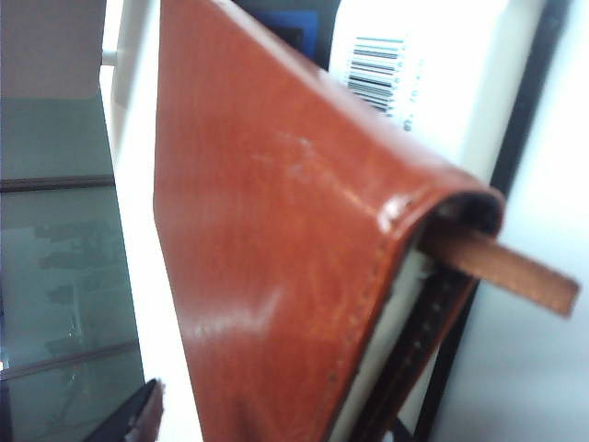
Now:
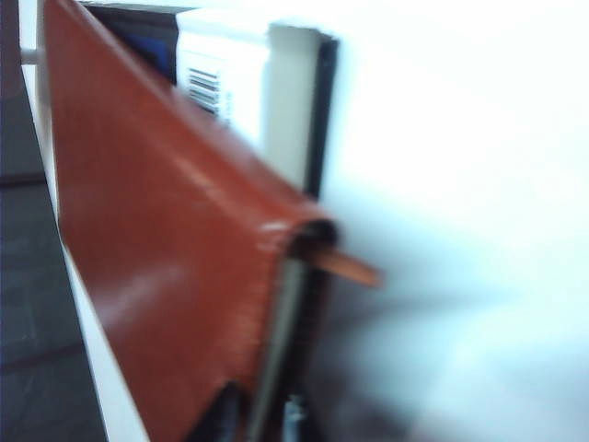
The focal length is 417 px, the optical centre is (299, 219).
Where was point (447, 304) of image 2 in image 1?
out of view
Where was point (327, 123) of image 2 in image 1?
[533, 100]
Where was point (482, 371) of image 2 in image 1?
out of view
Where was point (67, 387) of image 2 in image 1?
[105, 387]
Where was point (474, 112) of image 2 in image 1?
out of view
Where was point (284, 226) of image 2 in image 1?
moved
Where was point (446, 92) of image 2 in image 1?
out of view
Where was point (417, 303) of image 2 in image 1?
out of view
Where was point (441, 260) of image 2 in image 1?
out of view
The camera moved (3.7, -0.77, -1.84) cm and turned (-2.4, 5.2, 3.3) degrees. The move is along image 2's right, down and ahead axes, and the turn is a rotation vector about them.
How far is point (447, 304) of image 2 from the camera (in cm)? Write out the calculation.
Match in image 1: out of view, so can't triangulate
Depth ≈ 9.9 cm
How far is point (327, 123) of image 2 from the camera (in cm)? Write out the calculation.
Match in image 1: (533, 100)
Lens distortion: small
Without the rotation = (533, 100) rotated by (2.4, -5.2, -3.3) degrees = (481, 75)
Shift in x = 481 - 327 = 154 px
Pixels from centre = 481 - 299 = 182 px
Depth = (focal length * move right - pixels from centre * move ahead) / shift = (417 * 3.7 - 182 * (-1.84)) / 154 = (1542.9 - (-334.88)) / 154 = 1877.78 / 154 = 12.2 cm
